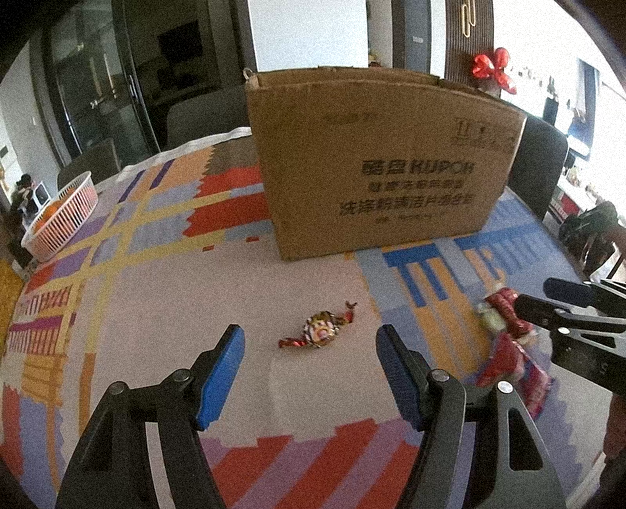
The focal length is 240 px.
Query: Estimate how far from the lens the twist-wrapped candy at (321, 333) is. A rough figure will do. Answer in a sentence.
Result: In camera coordinates, the twist-wrapped candy at (321, 333) has a depth of 16 cm.
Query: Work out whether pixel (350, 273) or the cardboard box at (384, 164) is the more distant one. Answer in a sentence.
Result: Between pixel (350, 273) and the cardboard box at (384, 164), the more distant from the lens is pixel (350, 273).
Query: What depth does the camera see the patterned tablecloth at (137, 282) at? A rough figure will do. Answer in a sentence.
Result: From the lens, the patterned tablecloth at (137, 282) is about 22 cm away.
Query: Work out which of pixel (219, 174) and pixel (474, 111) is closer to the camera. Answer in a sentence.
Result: Looking at pixel (219, 174) and pixel (474, 111), what sits nearer the lens is pixel (474, 111).
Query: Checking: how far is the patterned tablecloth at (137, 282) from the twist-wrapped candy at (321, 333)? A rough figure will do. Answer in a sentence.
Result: distance from the patterned tablecloth at (137, 282) to the twist-wrapped candy at (321, 333) is roughly 21 cm
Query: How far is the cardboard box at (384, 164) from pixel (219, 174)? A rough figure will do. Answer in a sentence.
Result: A straight line from the cardboard box at (384, 164) to pixel (219, 174) would be 30 cm long.
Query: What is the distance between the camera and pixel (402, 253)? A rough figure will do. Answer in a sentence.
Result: As far as I can tell, pixel (402, 253) is 22 cm from the camera.
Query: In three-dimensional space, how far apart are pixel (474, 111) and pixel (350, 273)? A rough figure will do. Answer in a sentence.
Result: Measured point to point, pixel (474, 111) and pixel (350, 273) are 17 cm apart.
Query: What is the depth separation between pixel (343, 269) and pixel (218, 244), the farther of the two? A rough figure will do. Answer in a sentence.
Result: The depth offset of pixel (218, 244) relative to pixel (343, 269) is 3 cm.
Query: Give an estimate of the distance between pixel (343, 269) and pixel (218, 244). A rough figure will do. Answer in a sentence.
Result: The real-world distance between pixel (343, 269) and pixel (218, 244) is approximately 13 cm.
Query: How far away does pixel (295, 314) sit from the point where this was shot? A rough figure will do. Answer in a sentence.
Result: Relative to the camera, pixel (295, 314) sits at a depth of 19 cm.
